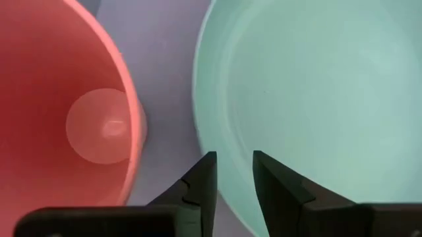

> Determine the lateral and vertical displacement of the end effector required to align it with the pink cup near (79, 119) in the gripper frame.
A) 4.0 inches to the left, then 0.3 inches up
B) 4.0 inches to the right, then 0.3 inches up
A
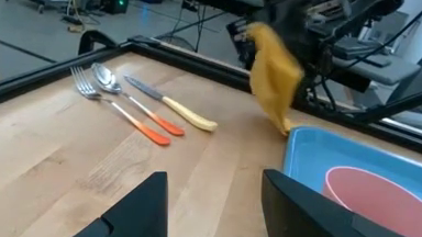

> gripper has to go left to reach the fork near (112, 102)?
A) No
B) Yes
B
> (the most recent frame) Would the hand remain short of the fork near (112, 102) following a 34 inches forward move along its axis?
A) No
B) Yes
A
